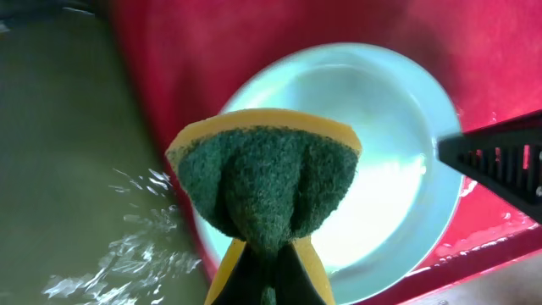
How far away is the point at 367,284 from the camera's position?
22.7 cm

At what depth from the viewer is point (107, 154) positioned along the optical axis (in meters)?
0.18

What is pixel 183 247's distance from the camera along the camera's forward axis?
0.660 feet

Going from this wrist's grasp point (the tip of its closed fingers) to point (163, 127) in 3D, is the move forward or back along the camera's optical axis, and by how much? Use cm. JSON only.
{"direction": "forward", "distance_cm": 8.4}

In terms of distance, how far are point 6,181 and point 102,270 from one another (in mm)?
84

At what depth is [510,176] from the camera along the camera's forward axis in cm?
16.6

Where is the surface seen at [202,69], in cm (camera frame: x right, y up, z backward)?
(-4.5, 5.4, -17.6)

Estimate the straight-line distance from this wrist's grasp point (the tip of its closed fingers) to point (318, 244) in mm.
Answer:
137

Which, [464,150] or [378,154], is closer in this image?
[464,150]

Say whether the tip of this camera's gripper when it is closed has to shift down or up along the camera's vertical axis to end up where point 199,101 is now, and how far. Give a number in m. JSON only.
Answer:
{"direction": "up", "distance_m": 0.068}

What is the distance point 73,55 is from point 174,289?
0.570 feet

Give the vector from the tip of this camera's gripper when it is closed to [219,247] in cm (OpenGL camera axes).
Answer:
(-3.6, -3.3, -9.9)

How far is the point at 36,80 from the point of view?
161 mm

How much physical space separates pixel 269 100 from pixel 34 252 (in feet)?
0.62

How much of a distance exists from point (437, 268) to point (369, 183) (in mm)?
118

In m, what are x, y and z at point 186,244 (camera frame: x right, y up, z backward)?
(-0.063, -0.067, -0.201)

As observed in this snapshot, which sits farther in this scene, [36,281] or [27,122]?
[36,281]

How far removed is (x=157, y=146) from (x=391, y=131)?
0.554ft

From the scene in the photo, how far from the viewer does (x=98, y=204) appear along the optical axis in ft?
0.60

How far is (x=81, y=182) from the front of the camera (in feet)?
0.59

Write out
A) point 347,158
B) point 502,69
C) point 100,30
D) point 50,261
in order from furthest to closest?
1. point 502,69
2. point 50,261
3. point 100,30
4. point 347,158

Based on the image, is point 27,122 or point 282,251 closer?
point 282,251

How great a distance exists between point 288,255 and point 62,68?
0.572 ft

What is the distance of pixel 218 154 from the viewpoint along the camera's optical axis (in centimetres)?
7.7

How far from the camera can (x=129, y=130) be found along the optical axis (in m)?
0.18

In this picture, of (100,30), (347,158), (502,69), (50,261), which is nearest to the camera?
(347,158)

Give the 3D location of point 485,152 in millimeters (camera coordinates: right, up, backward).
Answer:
(137, 0, -175)
